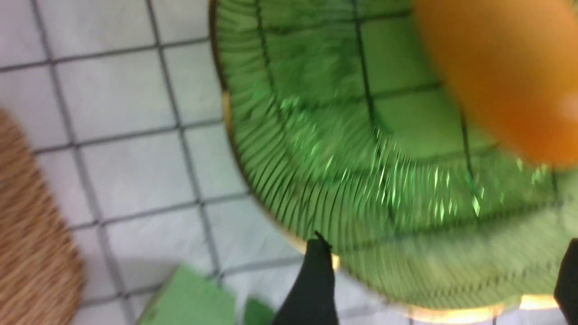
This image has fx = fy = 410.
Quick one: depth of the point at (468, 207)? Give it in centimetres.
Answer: 21.9 cm
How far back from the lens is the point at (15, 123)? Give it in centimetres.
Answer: 19.1 cm
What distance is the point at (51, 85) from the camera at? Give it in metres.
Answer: 0.192 m
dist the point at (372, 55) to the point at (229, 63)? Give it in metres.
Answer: 0.074 m
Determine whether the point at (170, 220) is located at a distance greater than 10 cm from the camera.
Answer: yes
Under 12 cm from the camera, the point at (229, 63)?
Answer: no
